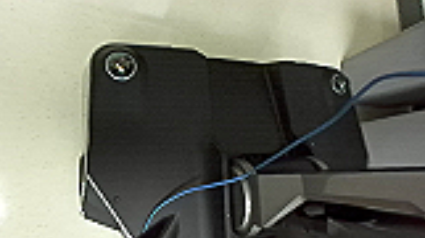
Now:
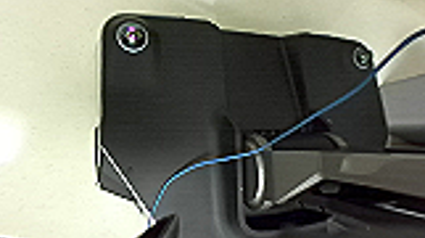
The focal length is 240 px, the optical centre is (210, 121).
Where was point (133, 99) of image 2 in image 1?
[120, 126]
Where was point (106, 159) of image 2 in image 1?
[91, 187]
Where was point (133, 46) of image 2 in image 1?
[121, 75]
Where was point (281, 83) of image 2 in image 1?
[265, 109]
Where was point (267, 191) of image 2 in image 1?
[254, 216]
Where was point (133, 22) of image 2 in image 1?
[122, 51]
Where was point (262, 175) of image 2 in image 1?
[249, 201]
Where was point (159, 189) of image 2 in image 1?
[146, 218]
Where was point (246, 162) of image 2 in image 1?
[233, 189]
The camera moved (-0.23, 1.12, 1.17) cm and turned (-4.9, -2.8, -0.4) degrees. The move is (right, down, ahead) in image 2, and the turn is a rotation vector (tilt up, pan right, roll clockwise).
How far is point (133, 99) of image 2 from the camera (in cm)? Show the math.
Match in image 1: (120, 126)
Lens distortion: small
Without the rotation = (120, 126) rotated by (4.9, 2.8, 0.4) degrees = (133, 105)
Parallax in y = 105 - 99 = 6 px, too small to triangulate
Depth by eye ≈ 41.5 cm
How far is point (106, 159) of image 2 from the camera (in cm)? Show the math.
Match in image 1: (91, 187)
Lens distortion: small
Without the rotation = (91, 187) rotated by (4.9, 2.8, 0.4) degrees = (107, 163)
Parallax in y = 163 - 159 = 4 px, too small to triangulate
Depth by eye ≈ 38.7 cm
